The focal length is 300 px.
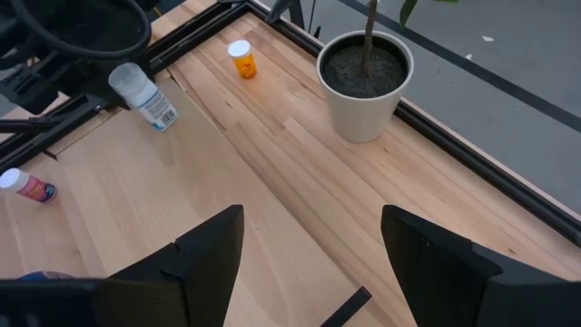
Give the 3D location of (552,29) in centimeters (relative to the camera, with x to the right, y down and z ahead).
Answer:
(147.7, -75.7, 162.8)

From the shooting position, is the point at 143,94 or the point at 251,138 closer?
the point at 143,94

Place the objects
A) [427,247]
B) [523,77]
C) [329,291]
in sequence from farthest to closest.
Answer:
[523,77] > [329,291] > [427,247]

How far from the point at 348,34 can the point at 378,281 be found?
36.0 centimetres

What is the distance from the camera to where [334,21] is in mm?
1973

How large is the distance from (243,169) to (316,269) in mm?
140

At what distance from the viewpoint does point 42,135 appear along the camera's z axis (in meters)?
0.62

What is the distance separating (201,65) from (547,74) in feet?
5.79

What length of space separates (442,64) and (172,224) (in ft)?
5.80

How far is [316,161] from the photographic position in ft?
1.67

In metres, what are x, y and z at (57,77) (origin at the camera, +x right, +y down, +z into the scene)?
(-0.215, -0.082, 0.274)

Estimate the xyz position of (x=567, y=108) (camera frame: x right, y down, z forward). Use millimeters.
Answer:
(1349, -274, 1403)

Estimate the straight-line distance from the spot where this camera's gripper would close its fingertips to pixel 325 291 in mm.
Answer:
192

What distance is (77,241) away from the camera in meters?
0.51

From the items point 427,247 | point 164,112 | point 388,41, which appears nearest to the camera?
point 427,247

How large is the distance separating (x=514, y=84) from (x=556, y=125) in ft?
0.93

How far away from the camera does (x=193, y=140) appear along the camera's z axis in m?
0.38

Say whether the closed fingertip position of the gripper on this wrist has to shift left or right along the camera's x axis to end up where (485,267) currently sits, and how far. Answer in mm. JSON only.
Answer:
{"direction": "right", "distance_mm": 32}

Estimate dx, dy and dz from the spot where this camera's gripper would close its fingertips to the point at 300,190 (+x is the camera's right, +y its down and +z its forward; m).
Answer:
(0.011, 0.022, 0.380)

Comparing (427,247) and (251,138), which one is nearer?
(427,247)

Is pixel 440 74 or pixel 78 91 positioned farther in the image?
pixel 440 74

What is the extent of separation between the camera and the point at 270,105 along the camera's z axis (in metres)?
0.58

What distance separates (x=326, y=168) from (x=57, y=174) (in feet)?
1.76

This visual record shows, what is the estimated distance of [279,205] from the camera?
12.55 inches

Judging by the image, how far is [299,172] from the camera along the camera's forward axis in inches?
19.88

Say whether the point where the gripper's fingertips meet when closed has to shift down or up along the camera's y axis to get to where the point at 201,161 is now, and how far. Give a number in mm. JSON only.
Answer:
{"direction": "up", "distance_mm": 24}

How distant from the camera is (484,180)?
1.471 ft
